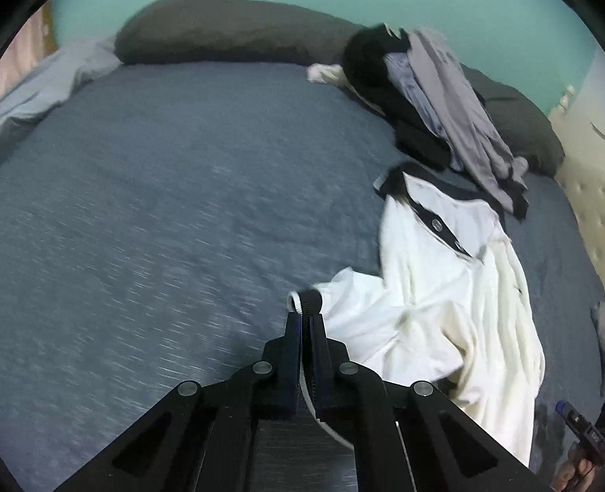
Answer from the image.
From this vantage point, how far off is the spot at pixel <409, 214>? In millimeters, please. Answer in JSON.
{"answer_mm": 274}
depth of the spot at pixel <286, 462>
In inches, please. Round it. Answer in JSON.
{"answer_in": 5}
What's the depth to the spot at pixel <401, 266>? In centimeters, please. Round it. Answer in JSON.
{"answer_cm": 23}
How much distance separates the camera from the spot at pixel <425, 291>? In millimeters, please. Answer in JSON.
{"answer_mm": 220}
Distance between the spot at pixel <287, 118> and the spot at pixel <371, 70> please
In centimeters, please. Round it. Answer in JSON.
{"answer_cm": 23}
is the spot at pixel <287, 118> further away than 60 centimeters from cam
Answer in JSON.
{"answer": false}
